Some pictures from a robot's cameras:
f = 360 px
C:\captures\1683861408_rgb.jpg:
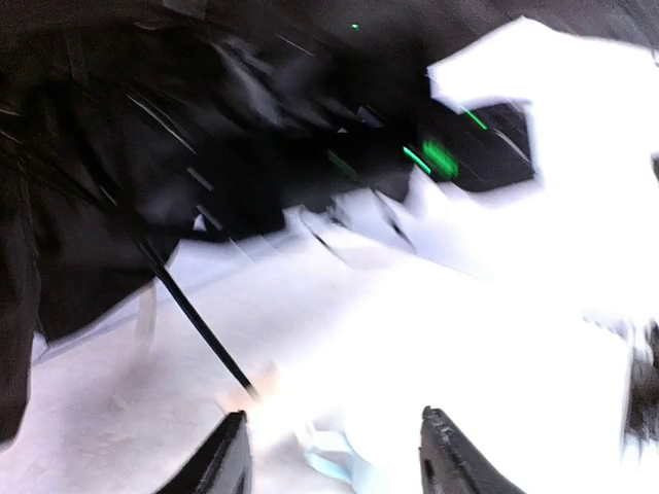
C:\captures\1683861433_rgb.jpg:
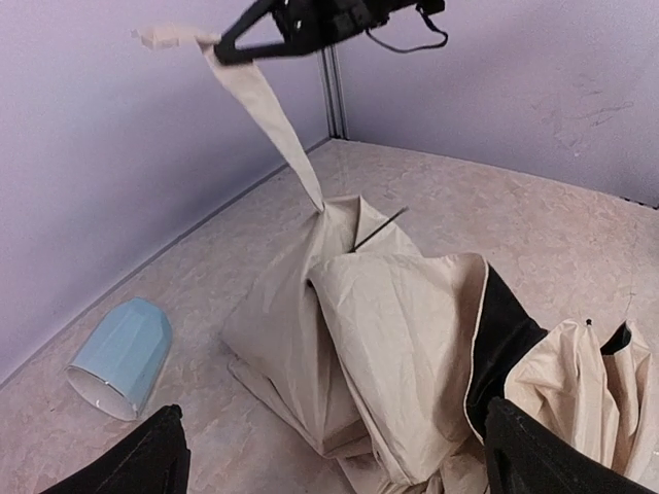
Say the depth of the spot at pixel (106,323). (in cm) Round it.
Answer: 30 cm.
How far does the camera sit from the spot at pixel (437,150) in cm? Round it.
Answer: 75 cm.
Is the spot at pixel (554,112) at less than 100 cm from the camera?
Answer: Yes.
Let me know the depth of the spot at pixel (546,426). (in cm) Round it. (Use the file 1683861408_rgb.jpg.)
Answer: 37 cm.
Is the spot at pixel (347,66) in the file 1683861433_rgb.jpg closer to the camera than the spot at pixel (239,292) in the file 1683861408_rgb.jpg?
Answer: No.
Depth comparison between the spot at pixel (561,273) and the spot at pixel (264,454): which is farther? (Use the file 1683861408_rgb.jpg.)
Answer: The spot at pixel (561,273).
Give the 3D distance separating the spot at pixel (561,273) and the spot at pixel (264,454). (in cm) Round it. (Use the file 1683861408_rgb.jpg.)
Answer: 63 cm.
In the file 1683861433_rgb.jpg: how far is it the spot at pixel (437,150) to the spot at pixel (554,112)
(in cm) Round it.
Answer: 27 cm.
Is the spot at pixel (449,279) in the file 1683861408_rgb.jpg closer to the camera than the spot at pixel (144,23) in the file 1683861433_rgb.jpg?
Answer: No.
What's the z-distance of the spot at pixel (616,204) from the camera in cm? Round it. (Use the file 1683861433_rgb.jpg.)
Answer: 46 cm.
